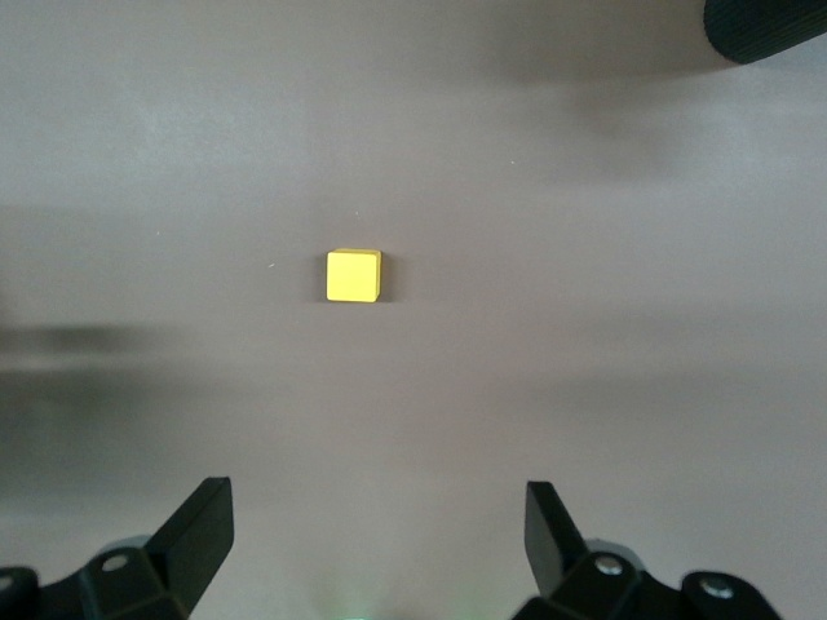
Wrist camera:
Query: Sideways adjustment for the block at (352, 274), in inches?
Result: left by 2.0 in
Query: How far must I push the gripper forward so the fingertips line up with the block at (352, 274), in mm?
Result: roughly 357 mm
